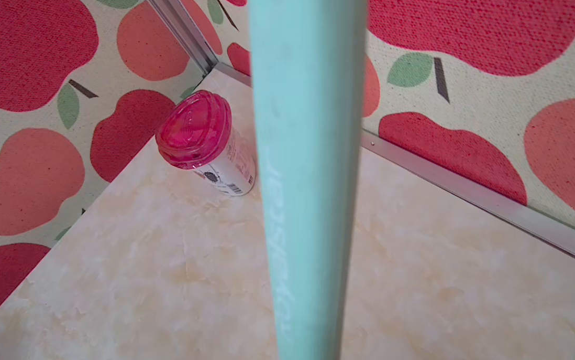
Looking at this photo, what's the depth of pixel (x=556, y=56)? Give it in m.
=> 0.225 meters
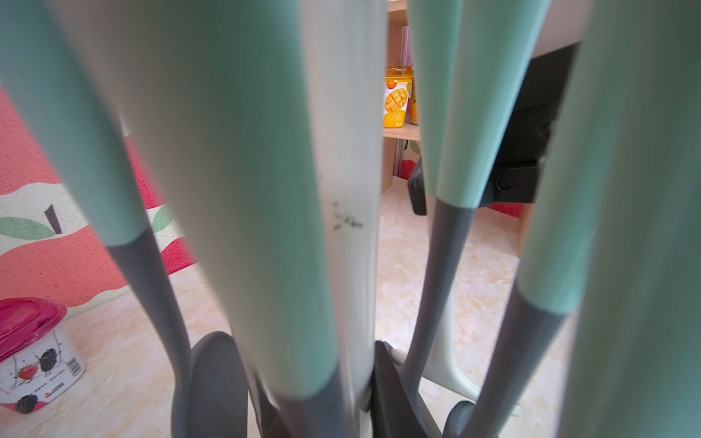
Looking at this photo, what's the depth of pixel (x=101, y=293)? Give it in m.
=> 0.445 meters
